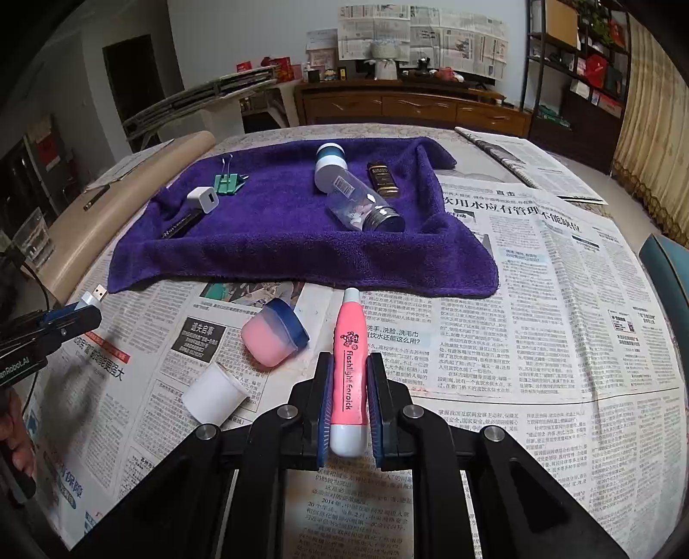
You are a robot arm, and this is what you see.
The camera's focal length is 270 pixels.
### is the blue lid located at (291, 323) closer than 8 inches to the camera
Yes.

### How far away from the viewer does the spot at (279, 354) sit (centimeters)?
14.8 centimeters, roughly.

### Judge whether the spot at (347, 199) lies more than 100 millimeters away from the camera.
Yes.

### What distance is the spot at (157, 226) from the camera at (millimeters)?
It's roughly 259 millimeters from the lens.

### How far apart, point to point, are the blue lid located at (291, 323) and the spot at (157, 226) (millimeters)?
Roughly 253 millimeters.

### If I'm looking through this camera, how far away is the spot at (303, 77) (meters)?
I'd say 1.736 meters.

